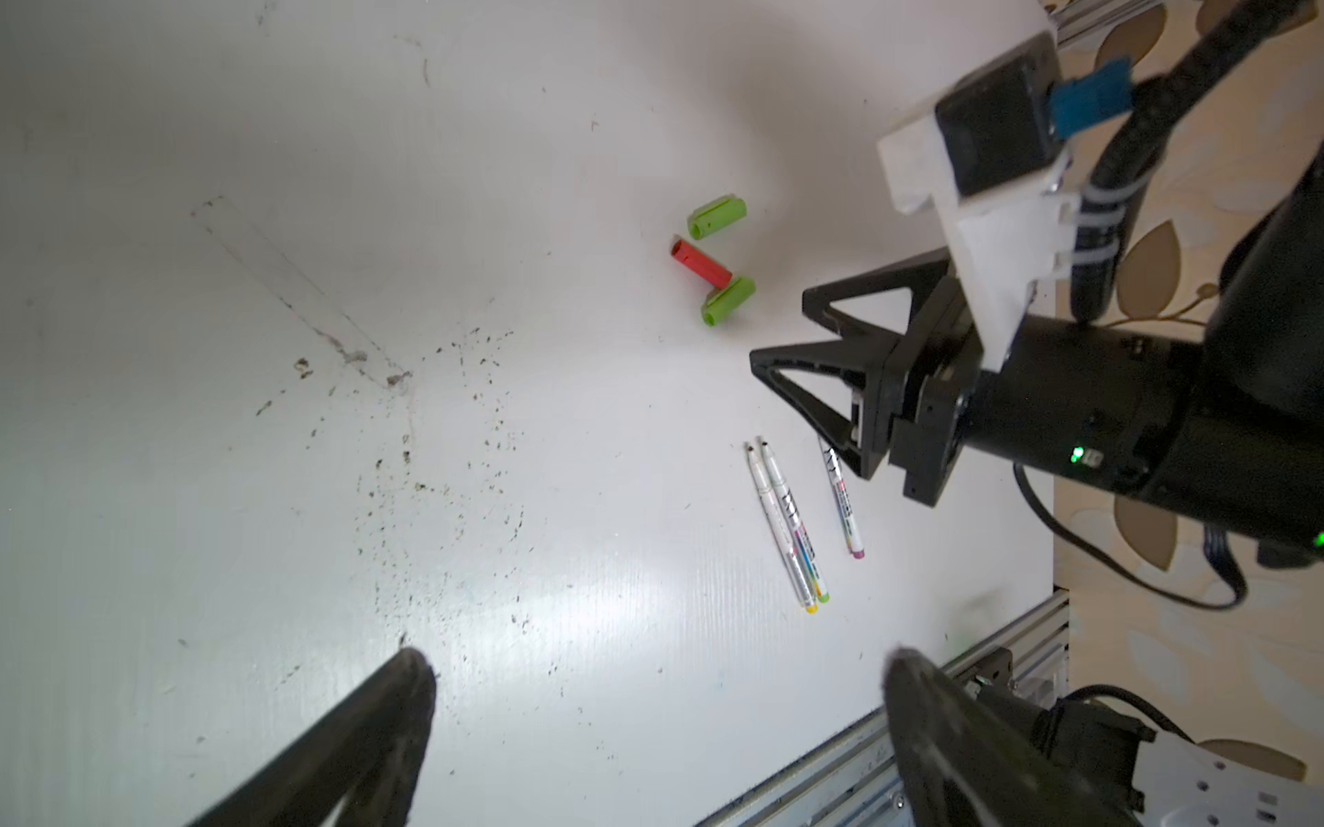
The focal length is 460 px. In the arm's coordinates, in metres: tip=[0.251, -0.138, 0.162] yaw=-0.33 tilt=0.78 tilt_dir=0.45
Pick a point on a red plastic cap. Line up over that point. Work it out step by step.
Red plastic cap: pixel (710, 271)
Spot straight below the gripper: (481, 541)
Error right in the picture ≈ 0.123 m
Error up in the picture ≈ 0.136 m
Picture right, in the arm's axes = (cos(yaw), sin(yaw)) = (cos(-0.33), sin(-0.33)) = (0.946, -0.324)
Picture up, in the arm's axes = (-sin(yaw), cos(yaw)) = (0.324, 0.946)
Move = error right × picture right + error up × picture up = 0.123 × (0.946, -0.324) + 0.136 × (0.324, 0.946) = (0.160, 0.089) m
Goal = tip + move = (0.251, -0.138) + (0.160, 0.089) = (0.411, -0.049) m
Distance to move = √(0.160² + 0.089²) = 0.183 m
Lined up already (within 0.02 m)? 0.183 ≥ 0.02, so no
